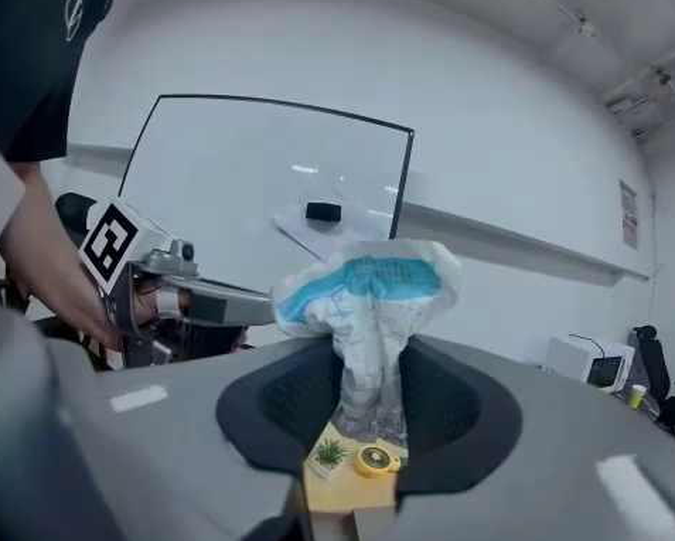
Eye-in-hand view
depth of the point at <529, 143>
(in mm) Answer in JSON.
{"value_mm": 774}
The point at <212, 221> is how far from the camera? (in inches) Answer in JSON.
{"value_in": 28.5}
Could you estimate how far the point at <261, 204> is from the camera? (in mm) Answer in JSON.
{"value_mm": 708}
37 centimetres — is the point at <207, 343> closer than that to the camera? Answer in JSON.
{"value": true}
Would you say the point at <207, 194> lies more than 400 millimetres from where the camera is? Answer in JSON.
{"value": true}
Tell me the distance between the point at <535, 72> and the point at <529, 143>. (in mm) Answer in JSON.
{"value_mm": 757}
